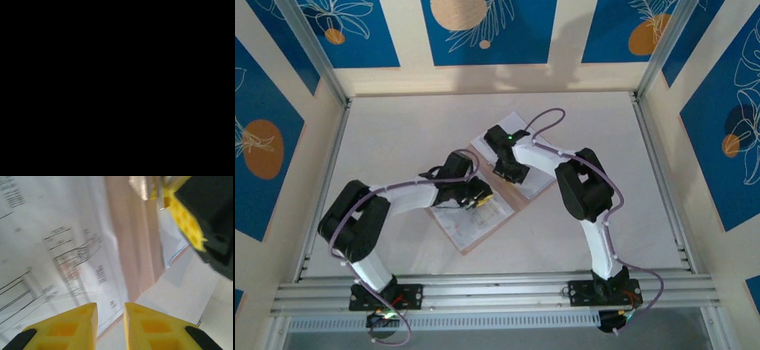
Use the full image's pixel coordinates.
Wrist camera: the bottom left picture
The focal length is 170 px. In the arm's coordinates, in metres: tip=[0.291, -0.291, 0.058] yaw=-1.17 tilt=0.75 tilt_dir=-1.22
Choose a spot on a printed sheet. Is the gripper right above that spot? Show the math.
Printed sheet: at (36, 232)
Spot straight below the gripper: (74, 280)
Gap right in the picture ≈ -0.018 m
Gap up in the picture ≈ 0.042 m
Picture right, in the arm's axes = (cos(yaw), sin(yaw)) = (cos(-1.17), sin(-1.17)) = (0.390, -0.921)
Picture up, in the arm's axes = (-sin(yaw), cos(yaw)) = (0.921, 0.390)
Move = gap right × picture right + gap up × picture up = -0.018 × (0.390, -0.921) + 0.042 × (0.921, 0.390) = (0.032, 0.033) m
Goal = tip + move = (0.291, -0.291) + (0.032, 0.033) = (0.323, -0.258) m
Distance to move = √(0.032² + 0.033²) = 0.046 m
Lined up (within 0.02 m)? 0.046 ≥ 0.02, so no
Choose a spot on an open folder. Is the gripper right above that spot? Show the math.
Open folder: at (126, 245)
Spot straight below the gripper: (74, 280)
Gap right in the picture ≈ 0.053 m
Gap up in the picture ≈ 0.011 m
Picture right, in the arm's axes = (cos(yaw), sin(yaw)) = (cos(-1.17), sin(-1.17)) = (0.390, -0.921)
Picture up, in the arm's axes = (-sin(yaw), cos(yaw)) = (0.921, 0.390)
Move = gap right × picture right + gap up × picture up = 0.053 × (0.390, -0.921) + 0.011 × (0.921, 0.390) = (0.031, -0.045) m
Goal = tip + move = (0.291, -0.291) + (0.031, -0.045) = (0.322, -0.336) m
Distance to move = √(0.031² + (-0.045)²) = 0.055 m
Lined up (within 0.02 m)? 0.055 ≥ 0.02, so no
